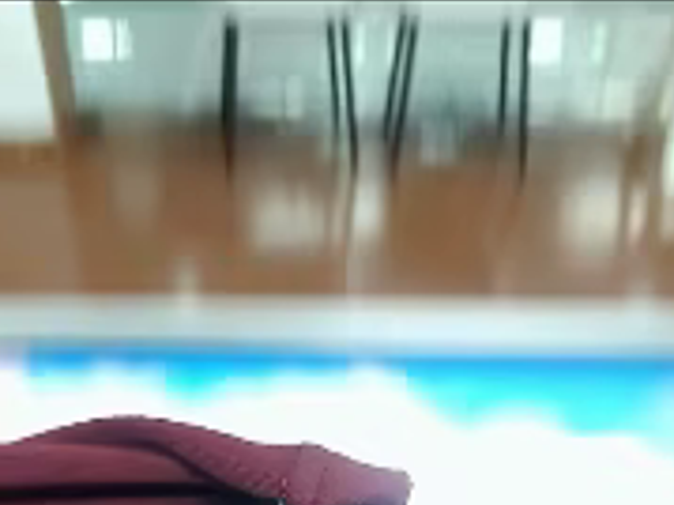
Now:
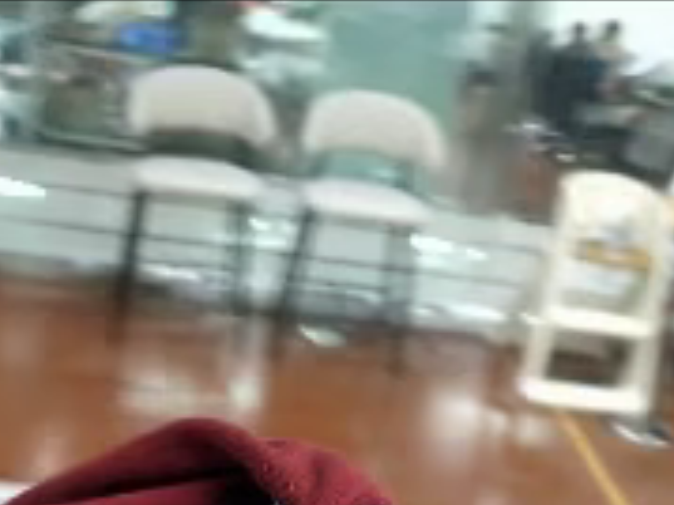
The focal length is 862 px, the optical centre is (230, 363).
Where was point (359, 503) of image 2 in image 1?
on the gripper
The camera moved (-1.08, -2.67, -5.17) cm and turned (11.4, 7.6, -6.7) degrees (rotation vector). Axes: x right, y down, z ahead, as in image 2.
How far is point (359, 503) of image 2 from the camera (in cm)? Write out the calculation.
Same point in image 1: it moves with the camera, so can't triangulate
Estimated depth ~ 14.2 cm
